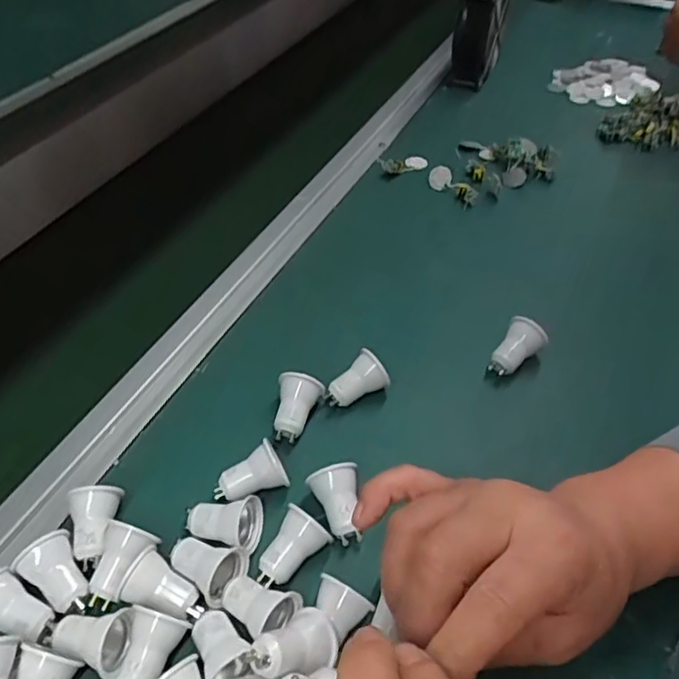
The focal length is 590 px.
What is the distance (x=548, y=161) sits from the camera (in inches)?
25.32

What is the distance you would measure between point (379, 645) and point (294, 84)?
3.013ft

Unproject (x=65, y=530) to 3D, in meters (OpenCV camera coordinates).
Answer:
(-0.165, 0.115, 0.357)

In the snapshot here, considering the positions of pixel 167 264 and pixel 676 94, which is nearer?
pixel 676 94

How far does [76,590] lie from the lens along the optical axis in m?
0.34

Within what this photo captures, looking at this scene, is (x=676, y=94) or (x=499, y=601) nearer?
(x=499, y=601)

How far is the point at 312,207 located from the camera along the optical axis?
61.1cm

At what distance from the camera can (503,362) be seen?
1.475 feet

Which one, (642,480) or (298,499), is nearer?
(642,480)

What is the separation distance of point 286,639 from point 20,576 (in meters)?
0.16

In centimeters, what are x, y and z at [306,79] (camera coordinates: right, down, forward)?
(-5.2, -41.0, 93.8)

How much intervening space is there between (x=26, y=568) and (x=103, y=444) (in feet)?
0.32

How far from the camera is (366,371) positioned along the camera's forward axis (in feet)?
1.42

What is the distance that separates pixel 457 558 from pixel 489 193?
47.4 cm

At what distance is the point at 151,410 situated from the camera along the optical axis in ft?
1.46

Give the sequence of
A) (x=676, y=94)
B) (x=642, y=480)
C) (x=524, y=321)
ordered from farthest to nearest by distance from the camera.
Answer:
(x=676, y=94) → (x=524, y=321) → (x=642, y=480)

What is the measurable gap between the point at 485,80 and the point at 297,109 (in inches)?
13.36

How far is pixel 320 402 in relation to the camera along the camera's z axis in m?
0.44

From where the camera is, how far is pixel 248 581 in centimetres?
33.9

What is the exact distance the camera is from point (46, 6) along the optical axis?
1.17 m

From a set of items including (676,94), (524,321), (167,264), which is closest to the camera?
(524,321)

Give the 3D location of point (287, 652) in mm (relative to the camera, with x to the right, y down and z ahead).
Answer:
(-26, 154, 292)

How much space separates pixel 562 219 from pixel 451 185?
0.12 metres
